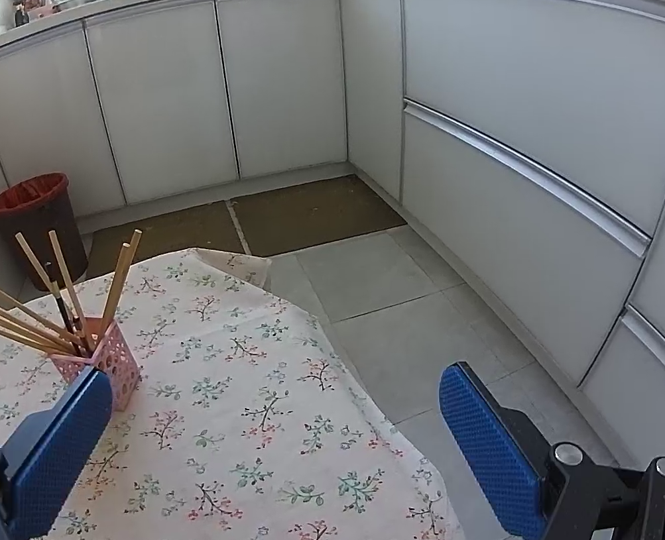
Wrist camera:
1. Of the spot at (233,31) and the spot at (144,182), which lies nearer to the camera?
the spot at (233,31)
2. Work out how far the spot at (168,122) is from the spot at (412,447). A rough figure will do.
46 inches
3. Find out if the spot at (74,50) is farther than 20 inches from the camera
yes
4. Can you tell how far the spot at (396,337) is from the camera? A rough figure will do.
36 inches
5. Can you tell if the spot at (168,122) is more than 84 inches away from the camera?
no
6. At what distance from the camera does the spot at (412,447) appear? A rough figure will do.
17 inches
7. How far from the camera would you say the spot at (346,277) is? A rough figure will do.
43 inches
